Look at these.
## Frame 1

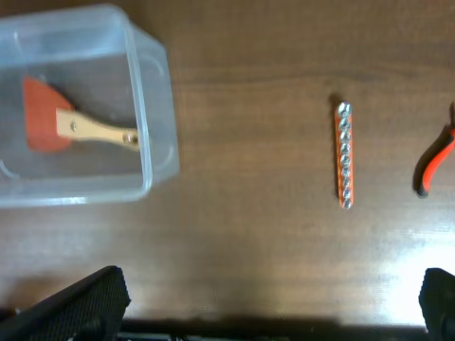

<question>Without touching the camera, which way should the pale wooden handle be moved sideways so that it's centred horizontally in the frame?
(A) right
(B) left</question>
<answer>A</answer>
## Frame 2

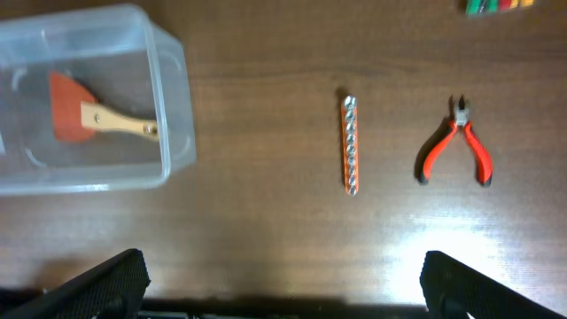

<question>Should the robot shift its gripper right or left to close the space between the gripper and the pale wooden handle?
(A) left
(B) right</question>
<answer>A</answer>
